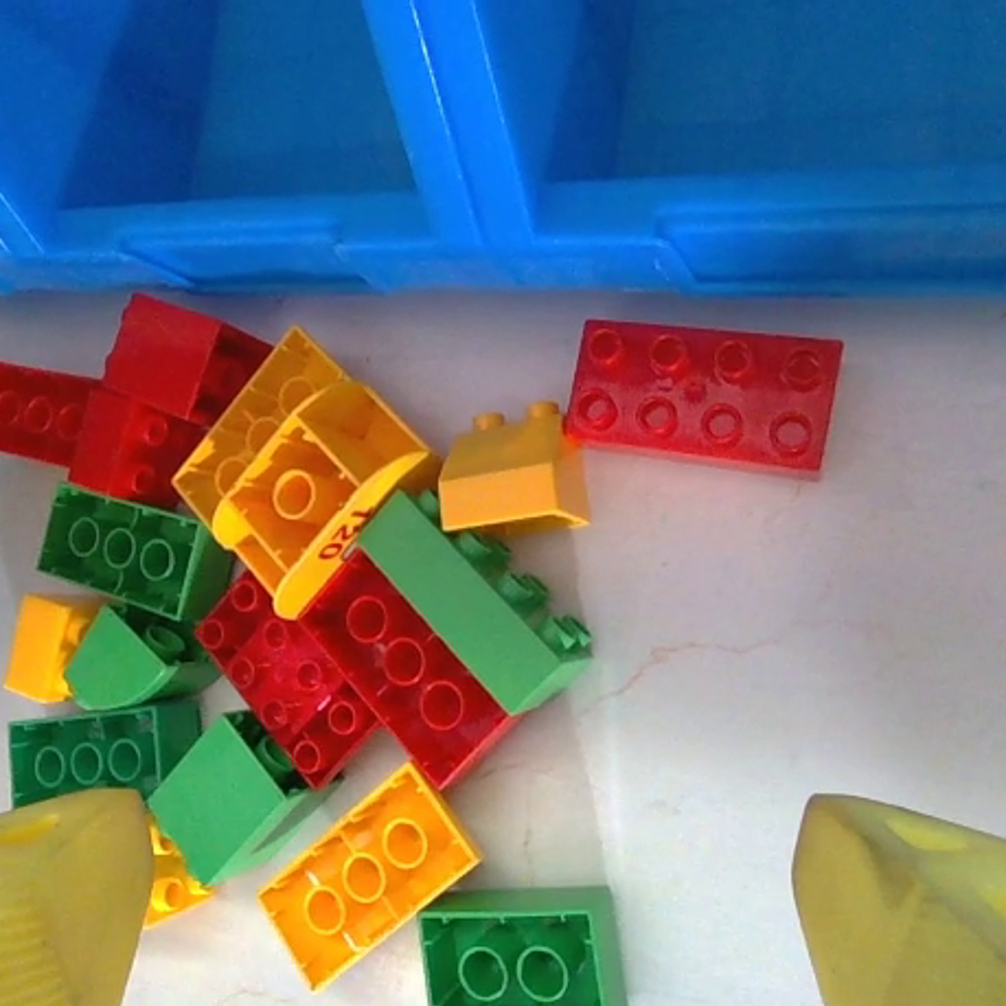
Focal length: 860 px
Which side of the green lego at pixel (522, 965), left or right, should a spoon go if it must sit between the green lego at pixel (522, 965) and the small green brick at pixel (235, 798) in the picture? Answer: Left
If the picture were reflected across its vertical centre line, is the green lego at pixel (522, 965) then to the right or left of the small green brick at pixel (235, 798)? Answer: Left
Scanning the photo bottom row first and moving up, which gets encountered earlier, the small green brick at pixel (235, 798) or the green lego at pixel (522, 965)? Answer: The green lego
Which of the green lego at pixel (522, 965) or the small green brick at pixel (235, 798) has the larger y coordinate if y increases downward in the image? Answer: The green lego
